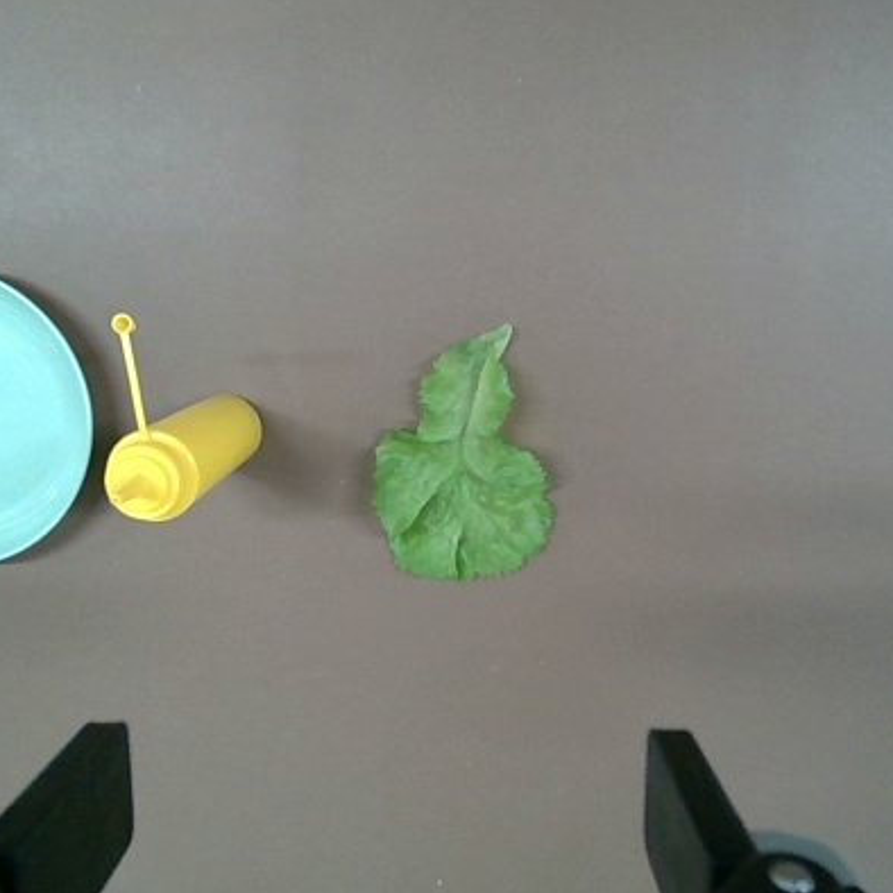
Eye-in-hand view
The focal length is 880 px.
If someone at the camera is told to take the rightmost of the two, which do they pick, the yellow squeeze bottle at pixel x=168, y=461 or the leaf?
=> the leaf
Is a small rightward camera yaw a good way to centre the yellow squeeze bottle at pixel x=168, y=461?
=> no
